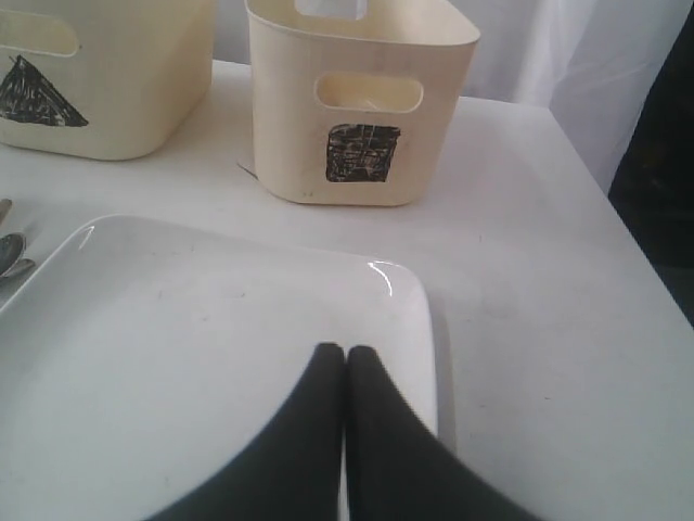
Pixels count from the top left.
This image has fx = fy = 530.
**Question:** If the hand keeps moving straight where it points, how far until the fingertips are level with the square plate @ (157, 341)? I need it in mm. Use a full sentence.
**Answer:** Along the tool axis, the square plate @ (157, 341) sits beyond the tool tip by 168 millimeters.

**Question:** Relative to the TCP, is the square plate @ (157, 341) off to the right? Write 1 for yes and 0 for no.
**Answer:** 0

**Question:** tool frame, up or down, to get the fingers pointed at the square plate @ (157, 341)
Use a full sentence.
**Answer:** For pointing at the square plate @ (157, 341), the required vertical shift in the gripper's own frame is down.

